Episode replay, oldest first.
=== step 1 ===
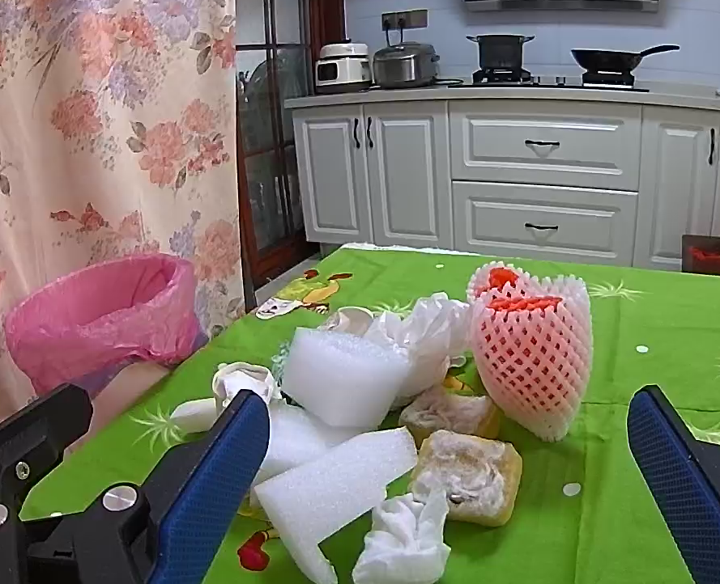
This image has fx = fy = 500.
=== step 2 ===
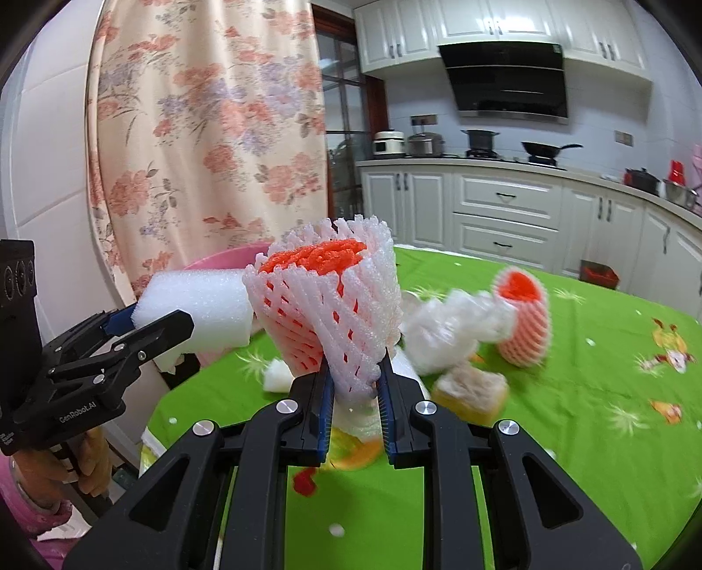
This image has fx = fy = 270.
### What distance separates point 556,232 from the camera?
1.27 meters.

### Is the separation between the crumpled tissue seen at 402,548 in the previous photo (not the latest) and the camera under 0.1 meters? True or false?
False.

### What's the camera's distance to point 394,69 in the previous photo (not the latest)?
2.08 meters.

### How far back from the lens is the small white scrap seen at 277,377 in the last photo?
0.27 meters.

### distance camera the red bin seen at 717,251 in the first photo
1.41 meters.

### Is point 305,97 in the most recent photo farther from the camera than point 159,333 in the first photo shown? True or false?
True.

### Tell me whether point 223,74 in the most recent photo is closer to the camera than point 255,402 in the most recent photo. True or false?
False.

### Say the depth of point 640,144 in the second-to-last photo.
1.50 meters.

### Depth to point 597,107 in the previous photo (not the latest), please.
1.53 meters.

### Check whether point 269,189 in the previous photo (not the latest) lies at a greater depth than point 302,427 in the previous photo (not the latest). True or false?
True.

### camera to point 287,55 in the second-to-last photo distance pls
2.38 meters.

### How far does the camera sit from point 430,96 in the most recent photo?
1.83 meters.

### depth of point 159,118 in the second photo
0.39 meters.

